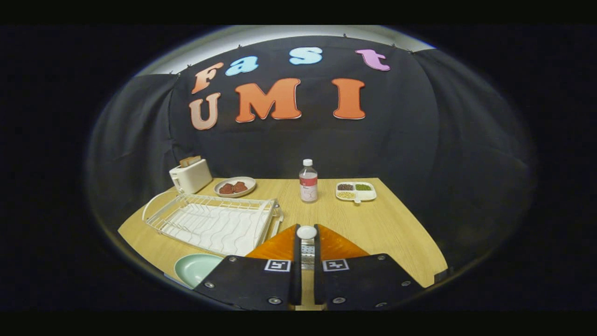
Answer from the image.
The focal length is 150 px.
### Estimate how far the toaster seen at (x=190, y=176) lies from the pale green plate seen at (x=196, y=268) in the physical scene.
About 19.5 inches

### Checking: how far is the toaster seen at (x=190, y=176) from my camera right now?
About 22.0 inches

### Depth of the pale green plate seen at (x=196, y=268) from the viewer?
About 8.5 inches

